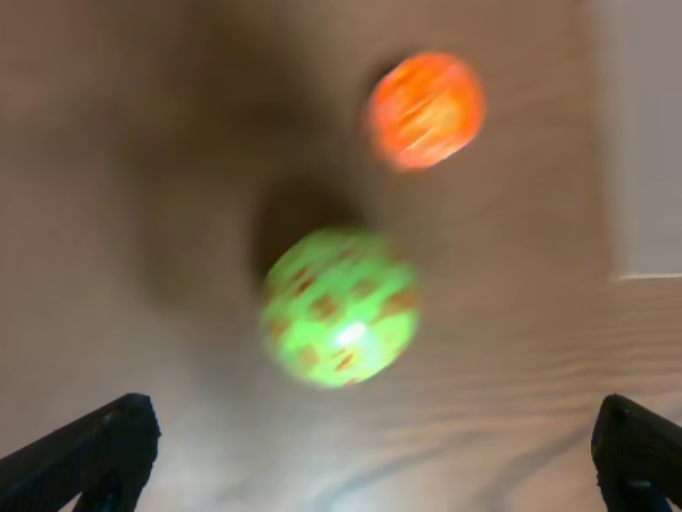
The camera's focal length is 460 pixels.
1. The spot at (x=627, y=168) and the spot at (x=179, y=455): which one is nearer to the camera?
The spot at (x=179, y=455).
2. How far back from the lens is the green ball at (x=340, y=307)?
Approx. 6.6 inches.
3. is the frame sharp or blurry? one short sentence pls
It's blurry, with soft edges on most things in the scene.
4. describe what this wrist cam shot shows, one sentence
Two round objects, a green one with brownish-orange patches and a smaller bright orange one, sit on a brown surface, with dark gripper fingers at the lower left and right edges.
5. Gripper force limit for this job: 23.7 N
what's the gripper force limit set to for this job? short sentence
The gripper force limit is 23.7 N.
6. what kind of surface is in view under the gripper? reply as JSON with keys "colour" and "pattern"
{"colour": "brown", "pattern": "wood-grain streaks"}
